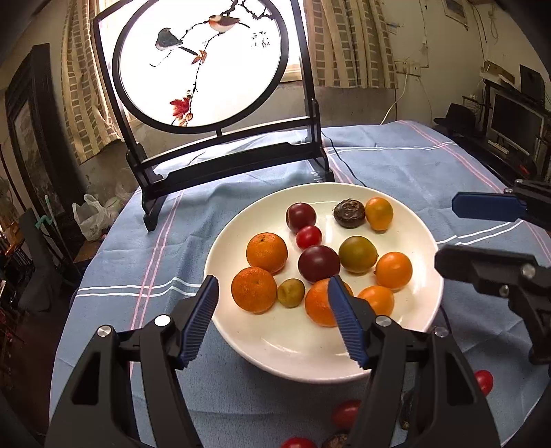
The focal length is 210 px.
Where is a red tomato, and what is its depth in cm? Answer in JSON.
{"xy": [309, 235], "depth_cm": 23.1}
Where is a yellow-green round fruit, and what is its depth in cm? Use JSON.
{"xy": [358, 255], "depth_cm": 19.4}
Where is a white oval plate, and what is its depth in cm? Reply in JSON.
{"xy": [280, 341], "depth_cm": 17.2}
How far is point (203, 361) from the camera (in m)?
0.165
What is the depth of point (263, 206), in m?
0.291
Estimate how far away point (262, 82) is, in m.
0.294
